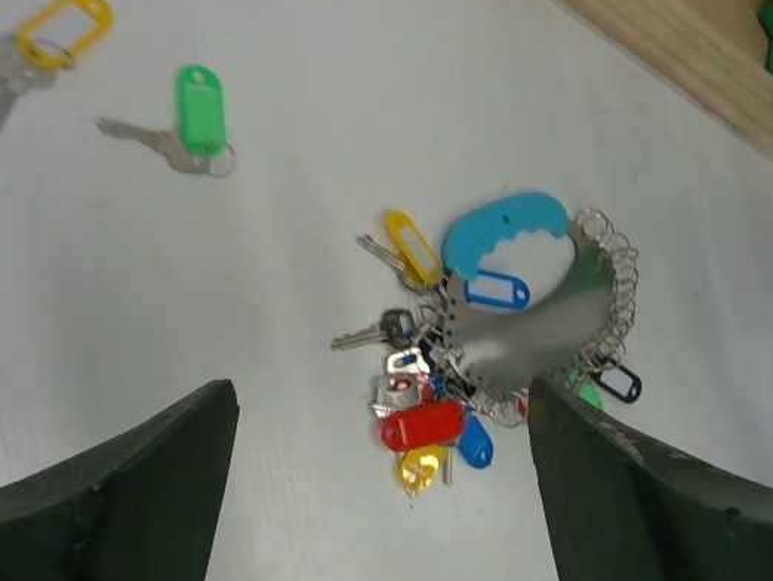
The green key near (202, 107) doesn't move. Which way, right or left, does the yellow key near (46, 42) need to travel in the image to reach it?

right

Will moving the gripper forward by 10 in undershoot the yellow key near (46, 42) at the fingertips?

no

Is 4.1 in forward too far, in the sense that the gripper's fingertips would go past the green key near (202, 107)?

no

